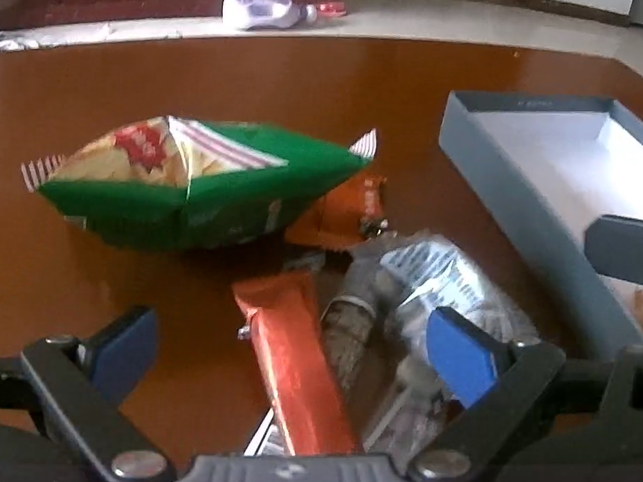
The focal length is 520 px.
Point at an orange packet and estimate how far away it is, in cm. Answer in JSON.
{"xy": [347, 213], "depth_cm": 26.4}
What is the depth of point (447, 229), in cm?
28.8
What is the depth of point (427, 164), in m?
0.340
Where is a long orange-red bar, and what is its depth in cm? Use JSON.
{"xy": [298, 364], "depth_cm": 17.8}
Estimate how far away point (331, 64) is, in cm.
45.0
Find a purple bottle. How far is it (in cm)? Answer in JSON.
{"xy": [265, 10], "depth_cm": 169.5}
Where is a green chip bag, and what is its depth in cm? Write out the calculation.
Position in the image: (195, 184)
Endpoints: (48, 175), (322, 196)
Apparent size = √((322 − 48)² + (196 − 175)²) = 275 px
Real size ≈ 11.3 cm
Depth = focal length × real size / apparent size = 520 × 11.3 / 275 = 21.4 cm
